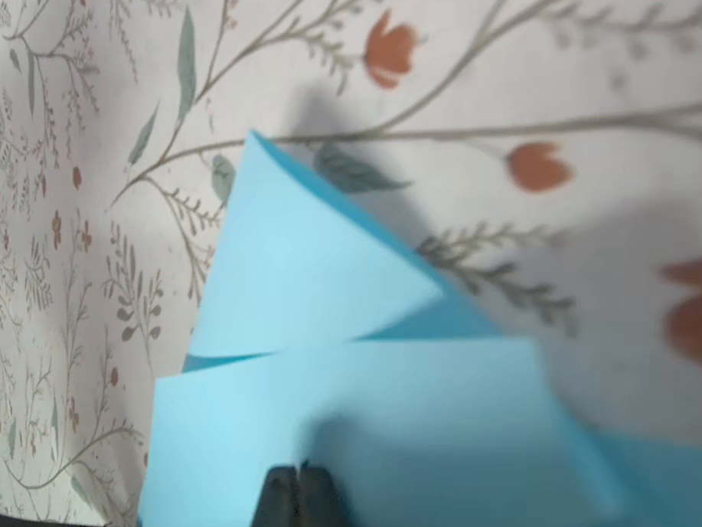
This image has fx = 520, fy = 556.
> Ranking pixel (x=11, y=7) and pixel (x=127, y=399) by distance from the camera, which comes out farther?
pixel (x=11, y=7)
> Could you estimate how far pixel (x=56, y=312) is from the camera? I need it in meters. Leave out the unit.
0.239
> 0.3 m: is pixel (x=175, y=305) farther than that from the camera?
No.
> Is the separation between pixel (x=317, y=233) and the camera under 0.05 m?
No.
